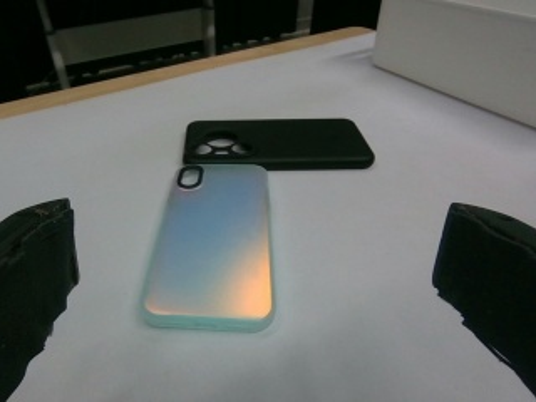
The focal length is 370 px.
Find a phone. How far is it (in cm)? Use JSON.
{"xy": [300, 144], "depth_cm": 32.2}
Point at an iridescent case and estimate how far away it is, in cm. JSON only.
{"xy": [206, 292], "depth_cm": 20.4}
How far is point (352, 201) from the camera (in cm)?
27.6
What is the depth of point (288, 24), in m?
2.689
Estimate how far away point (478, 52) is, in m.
0.372
